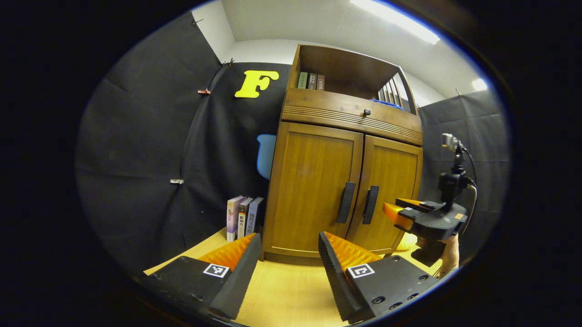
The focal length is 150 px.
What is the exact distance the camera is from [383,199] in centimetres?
42.1

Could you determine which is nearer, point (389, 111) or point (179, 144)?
point (389, 111)

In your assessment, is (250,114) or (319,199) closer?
(319,199)

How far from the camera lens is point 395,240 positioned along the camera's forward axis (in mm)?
411

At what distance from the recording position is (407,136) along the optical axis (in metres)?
0.409

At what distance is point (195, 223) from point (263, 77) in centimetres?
131.2

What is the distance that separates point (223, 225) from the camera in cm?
86.4

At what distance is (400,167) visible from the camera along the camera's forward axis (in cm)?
41.1

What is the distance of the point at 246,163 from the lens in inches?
35.04

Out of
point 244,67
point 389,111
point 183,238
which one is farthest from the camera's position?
point 244,67

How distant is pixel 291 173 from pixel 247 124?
61.7 centimetres

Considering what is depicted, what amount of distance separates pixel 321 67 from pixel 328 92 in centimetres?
47.2

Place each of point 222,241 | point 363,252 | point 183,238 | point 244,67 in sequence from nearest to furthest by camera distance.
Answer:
point 363,252, point 222,241, point 183,238, point 244,67

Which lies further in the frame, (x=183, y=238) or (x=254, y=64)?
(x=254, y=64)

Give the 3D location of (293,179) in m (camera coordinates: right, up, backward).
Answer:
(0.014, -0.046, -0.449)

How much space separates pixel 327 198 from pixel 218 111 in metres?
0.904

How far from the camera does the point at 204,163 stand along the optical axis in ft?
2.756

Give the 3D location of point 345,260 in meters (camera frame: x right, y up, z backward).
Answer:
(0.043, -0.082, -0.083)

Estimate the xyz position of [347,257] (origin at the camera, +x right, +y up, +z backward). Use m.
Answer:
(0.047, -0.083, -0.087)

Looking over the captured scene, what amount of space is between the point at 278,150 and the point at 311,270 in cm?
53.0

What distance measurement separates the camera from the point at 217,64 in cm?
83.5

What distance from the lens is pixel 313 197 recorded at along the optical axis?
44.6 cm

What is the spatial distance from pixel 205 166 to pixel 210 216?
39.1 centimetres
